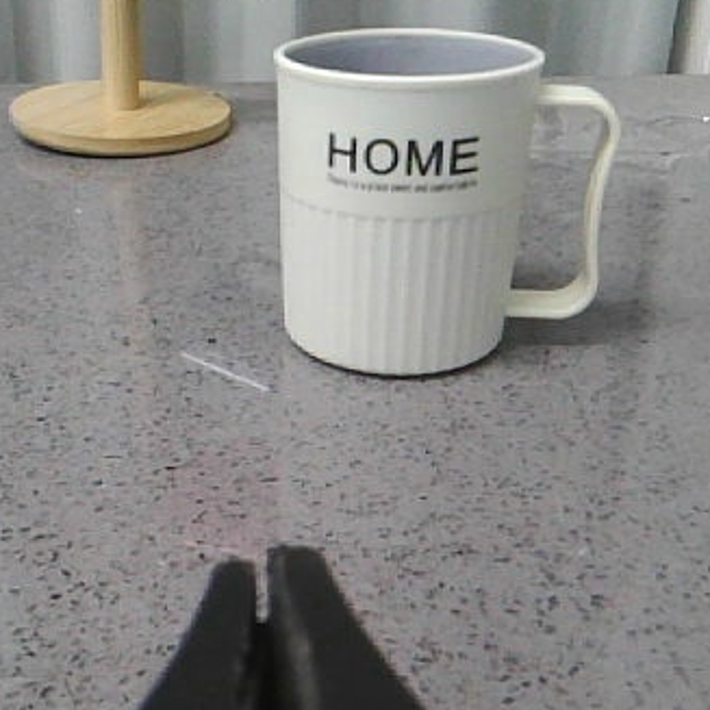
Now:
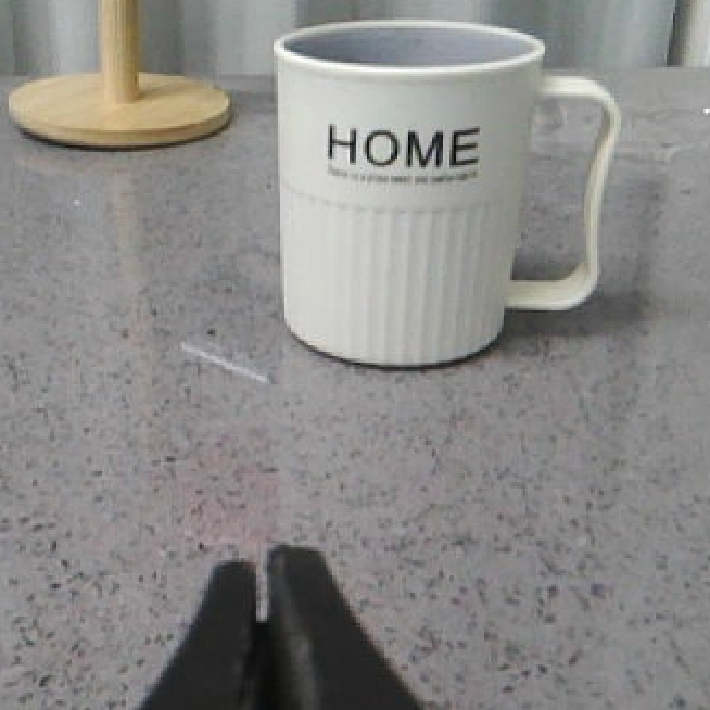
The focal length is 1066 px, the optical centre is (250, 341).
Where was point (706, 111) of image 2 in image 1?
[706, 119]
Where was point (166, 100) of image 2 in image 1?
[167, 108]
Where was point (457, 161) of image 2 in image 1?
[456, 170]
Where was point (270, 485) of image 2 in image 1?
[270, 494]
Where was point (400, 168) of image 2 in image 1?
[400, 177]
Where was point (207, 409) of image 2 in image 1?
[207, 418]
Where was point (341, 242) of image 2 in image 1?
[342, 251]
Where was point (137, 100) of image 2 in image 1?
[139, 108]
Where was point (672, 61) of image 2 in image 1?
[672, 69]
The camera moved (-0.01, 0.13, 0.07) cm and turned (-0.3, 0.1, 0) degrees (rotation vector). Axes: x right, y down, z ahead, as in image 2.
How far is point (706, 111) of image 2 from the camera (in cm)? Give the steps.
Match in image 1: (706, 119)
Lens distortion: small
Without the rotation = (706, 119) rotated by (0.3, -0.1, 0) degrees = (704, 113)
Disparity in x = 704 - 706 = -2 px, too small to triangulate
Depth ≈ 63.6 cm
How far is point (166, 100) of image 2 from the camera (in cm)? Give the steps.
Match in image 1: (167, 108)
Lens distortion: small
Without the rotation = (167, 108) rotated by (0.3, -0.1, 0) degrees = (165, 102)
Disparity in y = 102 - 100 = 2 px, too small to triangulate
Depth ≈ 62.4 cm
